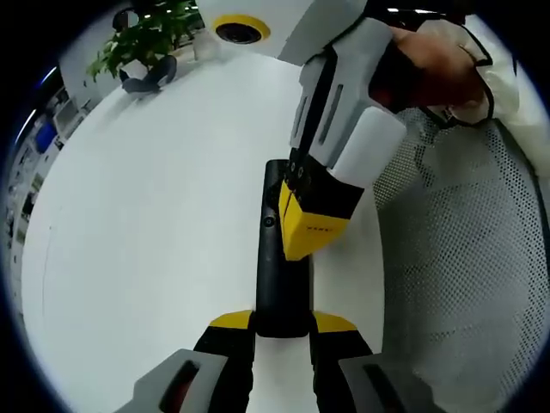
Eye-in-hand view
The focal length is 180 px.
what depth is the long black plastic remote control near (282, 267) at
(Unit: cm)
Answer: 12.0 centimetres, roughly.
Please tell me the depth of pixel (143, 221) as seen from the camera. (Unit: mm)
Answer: Around 151 millimetres.
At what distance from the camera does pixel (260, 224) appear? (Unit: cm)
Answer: It's about 13.9 centimetres away.
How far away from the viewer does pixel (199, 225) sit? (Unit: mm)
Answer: It's 153 millimetres away.
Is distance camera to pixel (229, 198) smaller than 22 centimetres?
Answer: Yes
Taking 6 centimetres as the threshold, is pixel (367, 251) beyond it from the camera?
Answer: Yes
